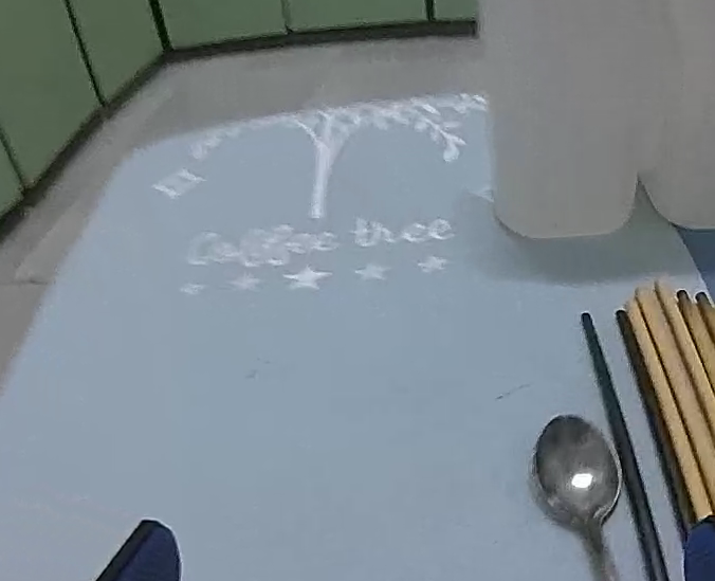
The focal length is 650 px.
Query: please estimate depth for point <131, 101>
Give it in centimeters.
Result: Point <131, 101> sits about 195.6 centimeters away.
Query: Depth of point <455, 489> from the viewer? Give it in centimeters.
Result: Roughly 20.3 centimeters from the viewpoint.
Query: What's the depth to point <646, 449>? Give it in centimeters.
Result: Close to 20.0 centimeters.
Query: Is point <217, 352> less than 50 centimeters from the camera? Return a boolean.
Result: true
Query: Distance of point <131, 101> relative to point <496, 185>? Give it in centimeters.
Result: Approximately 193.4 centimeters.
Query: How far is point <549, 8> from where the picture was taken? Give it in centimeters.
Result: Depth: 21.2 centimeters.
